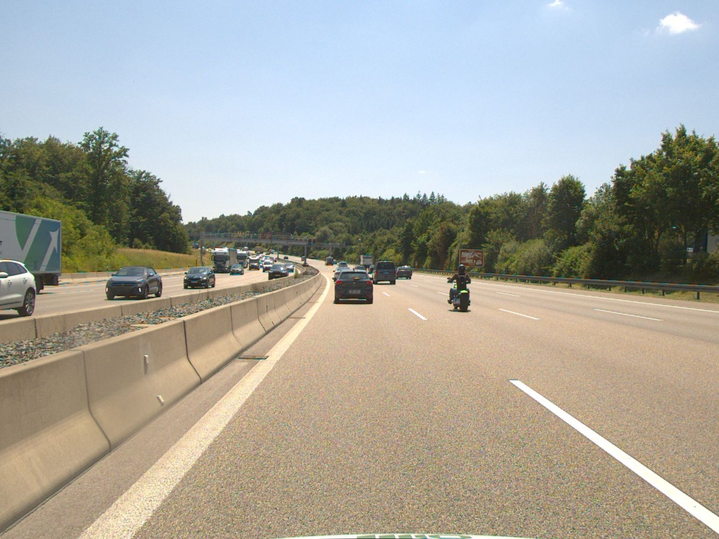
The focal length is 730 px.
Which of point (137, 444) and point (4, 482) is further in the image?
point (137, 444)

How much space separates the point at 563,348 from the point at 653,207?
46.0m

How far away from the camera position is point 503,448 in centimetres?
627

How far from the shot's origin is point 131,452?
5982 mm

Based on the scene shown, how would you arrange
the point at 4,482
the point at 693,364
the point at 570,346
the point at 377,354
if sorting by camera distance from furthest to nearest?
the point at 570,346 > the point at 377,354 > the point at 693,364 > the point at 4,482

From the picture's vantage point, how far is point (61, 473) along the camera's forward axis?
16.3ft

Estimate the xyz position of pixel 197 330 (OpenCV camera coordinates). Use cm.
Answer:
(-222, 80, 1002)

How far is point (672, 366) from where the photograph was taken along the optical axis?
1131 cm

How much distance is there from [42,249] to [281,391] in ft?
114

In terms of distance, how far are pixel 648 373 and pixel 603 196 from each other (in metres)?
64.4

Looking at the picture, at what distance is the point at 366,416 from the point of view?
7.56 meters

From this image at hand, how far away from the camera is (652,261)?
59.9 m

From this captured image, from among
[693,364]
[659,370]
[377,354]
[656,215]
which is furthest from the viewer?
[656,215]

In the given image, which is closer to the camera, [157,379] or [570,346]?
[157,379]

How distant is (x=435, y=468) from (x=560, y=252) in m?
75.3

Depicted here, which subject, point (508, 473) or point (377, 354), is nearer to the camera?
point (508, 473)

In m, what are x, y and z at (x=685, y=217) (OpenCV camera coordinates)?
(25.35, -3.89, 55.89)

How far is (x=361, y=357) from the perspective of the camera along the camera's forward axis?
12440 millimetres

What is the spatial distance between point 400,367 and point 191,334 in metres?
3.26

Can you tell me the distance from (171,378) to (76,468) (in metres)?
3.13

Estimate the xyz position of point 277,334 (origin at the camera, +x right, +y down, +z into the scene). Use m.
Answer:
(-1.85, 1.41, 16.60)

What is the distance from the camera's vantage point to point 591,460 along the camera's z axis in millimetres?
5808

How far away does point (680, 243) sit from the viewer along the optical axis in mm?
55404
